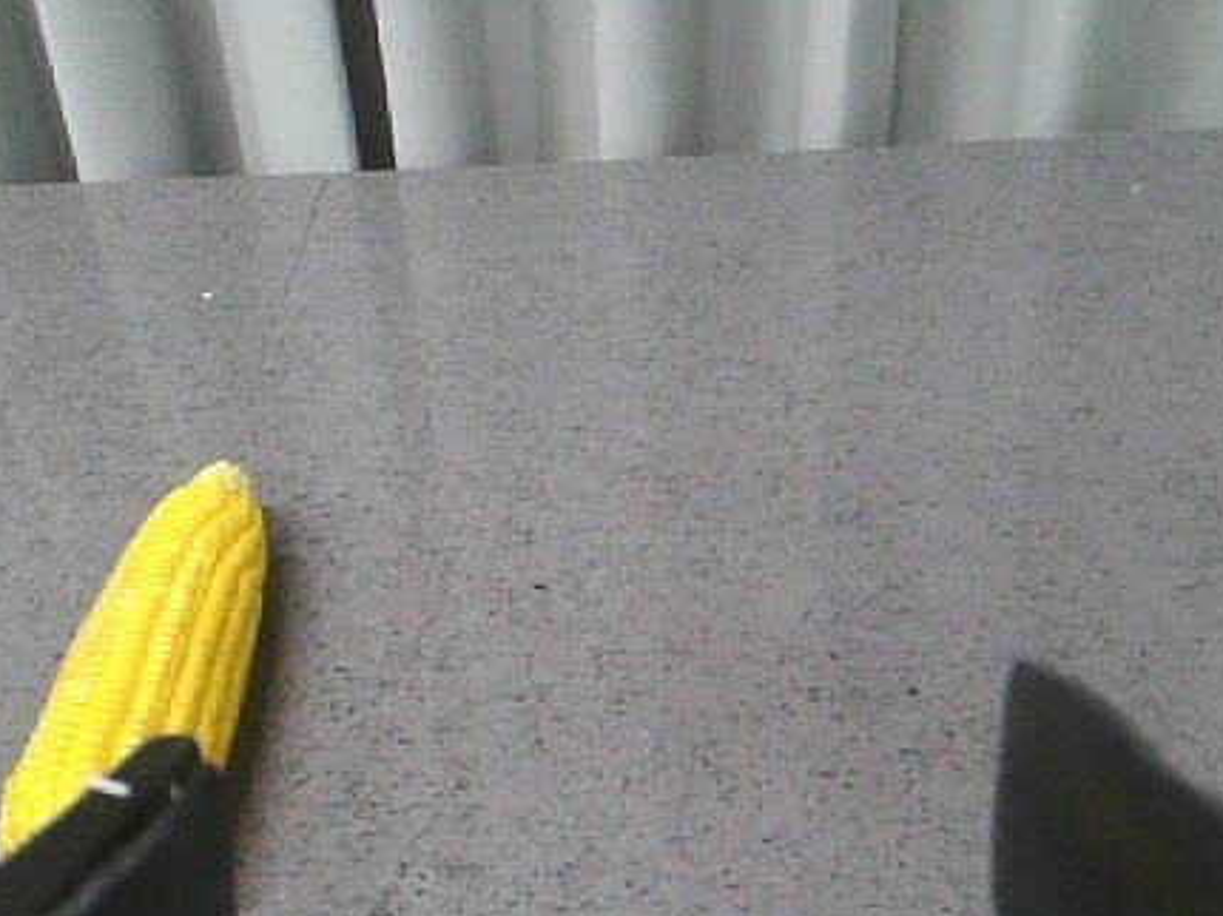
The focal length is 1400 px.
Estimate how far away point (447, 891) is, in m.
0.369
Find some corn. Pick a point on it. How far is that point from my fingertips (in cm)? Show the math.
Where the fingertips would meet: pixel (630, 826), depth ≈ 11.7 cm
Corn: pixel (157, 661), depth ≈ 37.9 cm
Ahead = object depth − fingertip depth = 37.9 − 11.7 = 26.2 cm
Right of the fingertips ≈ -12.1 cm
Down from the fingertips ≈ 2.7 cm
Distance = √(ahead² + right² + down²) = √(26.2² + (-12.1)² + 2.7²) = 29.0 cm
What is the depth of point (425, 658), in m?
0.443
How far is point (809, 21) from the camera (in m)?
0.734
